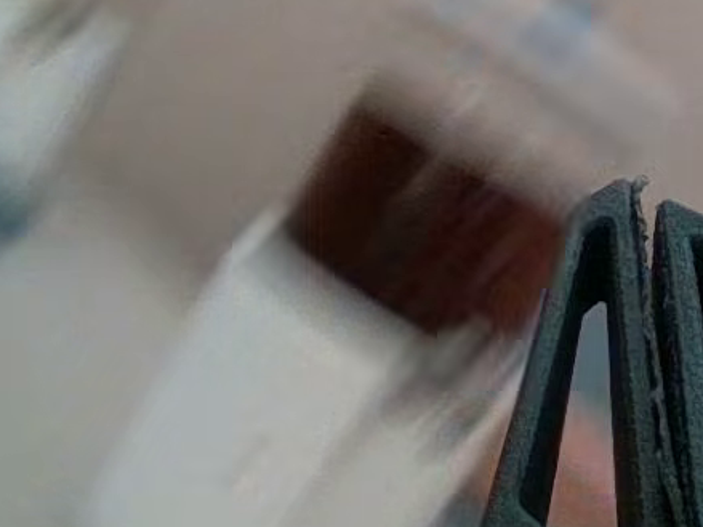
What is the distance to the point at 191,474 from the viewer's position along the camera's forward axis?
26.84 inches

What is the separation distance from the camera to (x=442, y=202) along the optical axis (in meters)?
0.638

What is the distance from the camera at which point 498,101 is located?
633mm

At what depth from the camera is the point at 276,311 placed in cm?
67.2

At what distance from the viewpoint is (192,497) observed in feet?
2.214

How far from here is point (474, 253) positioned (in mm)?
635

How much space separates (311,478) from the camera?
2.085 ft

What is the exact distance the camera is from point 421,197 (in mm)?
643

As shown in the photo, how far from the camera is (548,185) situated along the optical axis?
0.637 meters
